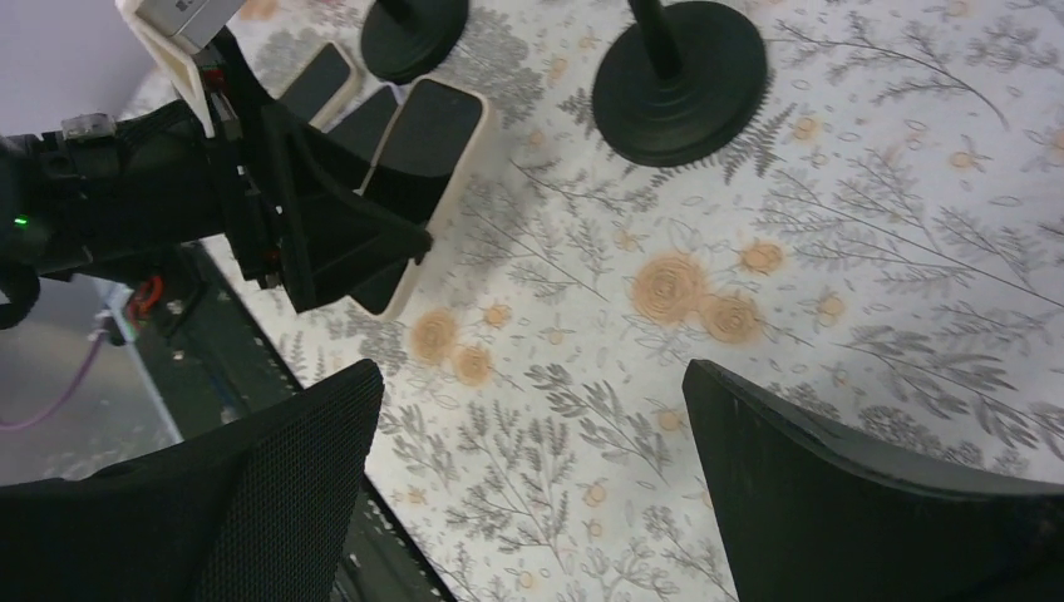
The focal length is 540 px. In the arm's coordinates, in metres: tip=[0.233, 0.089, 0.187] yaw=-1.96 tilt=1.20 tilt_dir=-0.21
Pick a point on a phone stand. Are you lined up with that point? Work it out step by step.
Phone stand: at (681, 78)
Going straight down, the gripper lands at: (680, 420)
Gap right in the picture ≈ 0.024 m
Gap up in the picture ≈ 0.205 m
Picture right, in the arm's axes = (cos(yaw), sin(yaw)) = (cos(-1.96), sin(-1.96)) = (-0.379, -0.925)
Picture up, in the arm's axes = (-sin(yaw), cos(yaw)) = (0.925, -0.379)
Move = gap right · picture right + gap up · picture up = 0.024 · (-0.379, -0.925) + 0.205 · (0.925, -0.379) = (0.181, -0.100) m
Goal = tip + move = (0.233, 0.089) + (0.181, -0.100) = (0.414, -0.011) m
Distance to move = √(0.181² + (-0.100)²) = 0.207 m
Lined up (within 0.02 m)? 0.207 ≥ 0.02, so no
